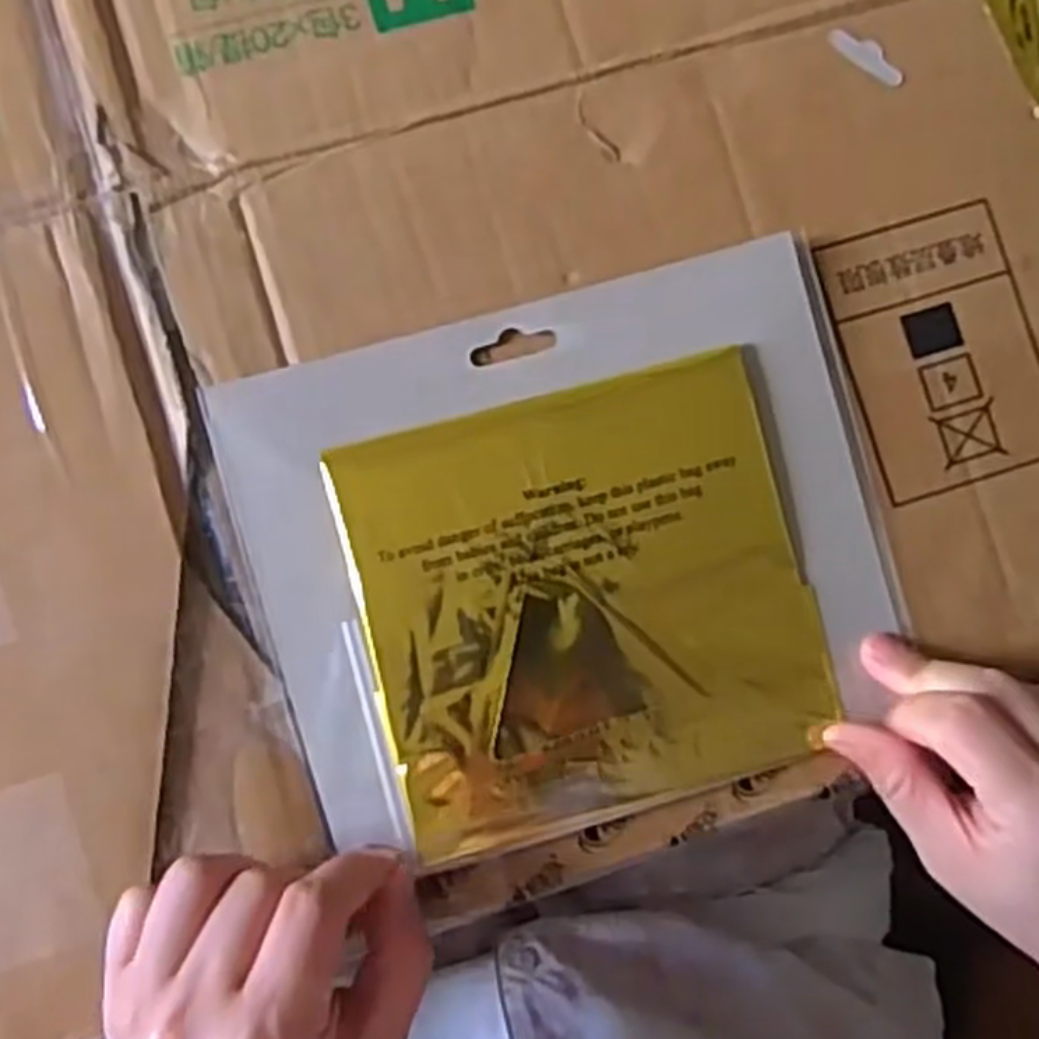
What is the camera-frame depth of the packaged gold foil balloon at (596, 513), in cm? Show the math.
Edges: (261, 628), (866, 465)
Real size across the view ≈ 19.9 cm
Size in the image = √((866 − 261)² + (628 − 465)²) = 627 px
Focal length ≈ 1090 px
Depth = focal length × real size ÷ size in the image = 1090 × 19.9 ÷ 627 = 34.6 cm
